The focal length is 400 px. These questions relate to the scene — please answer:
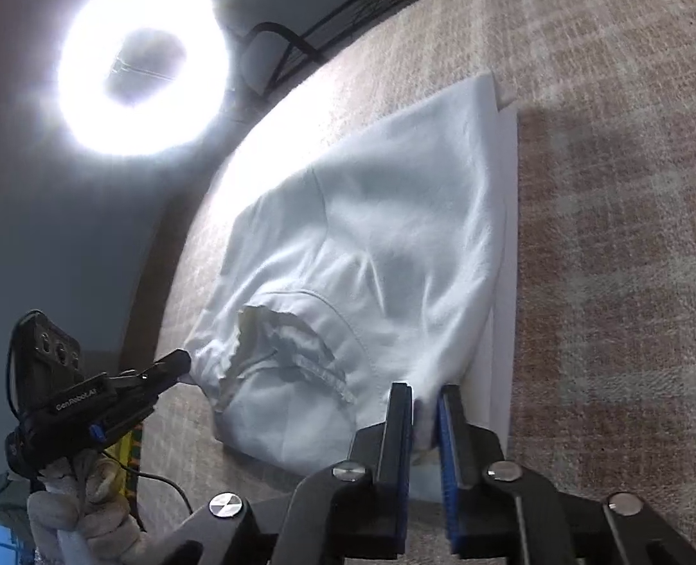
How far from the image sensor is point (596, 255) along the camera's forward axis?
0.399 feet

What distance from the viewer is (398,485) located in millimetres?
76

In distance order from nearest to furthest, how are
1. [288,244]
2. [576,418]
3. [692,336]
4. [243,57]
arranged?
[692,336] → [576,418] → [288,244] → [243,57]

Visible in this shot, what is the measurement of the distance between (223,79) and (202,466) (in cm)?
55.2

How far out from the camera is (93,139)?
502mm

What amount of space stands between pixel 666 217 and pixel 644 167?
0.025 meters

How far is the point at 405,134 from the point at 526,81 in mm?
74

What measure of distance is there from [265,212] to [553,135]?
8.83 inches

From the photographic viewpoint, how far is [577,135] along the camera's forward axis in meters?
0.145

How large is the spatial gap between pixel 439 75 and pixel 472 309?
18.5 centimetres

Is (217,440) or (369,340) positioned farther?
(217,440)

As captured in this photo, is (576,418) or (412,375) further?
(412,375)

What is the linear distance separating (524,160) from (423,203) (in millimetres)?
53

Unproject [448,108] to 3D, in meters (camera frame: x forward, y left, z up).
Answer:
(0.191, -0.050, 0.092)

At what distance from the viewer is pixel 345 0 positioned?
1.204 m

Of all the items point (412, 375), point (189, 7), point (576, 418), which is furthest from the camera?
point (189, 7)

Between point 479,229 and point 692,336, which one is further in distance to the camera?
point 479,229

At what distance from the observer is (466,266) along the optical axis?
0.500 feet

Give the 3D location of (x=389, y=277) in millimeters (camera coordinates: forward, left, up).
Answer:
(183, -19, 2)

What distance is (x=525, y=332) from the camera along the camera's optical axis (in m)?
0.132

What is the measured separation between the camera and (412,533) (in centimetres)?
13.4

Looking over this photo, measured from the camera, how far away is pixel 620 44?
140mm

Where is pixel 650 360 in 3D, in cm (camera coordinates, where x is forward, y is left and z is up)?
(9.5, -9.2, -2.4)
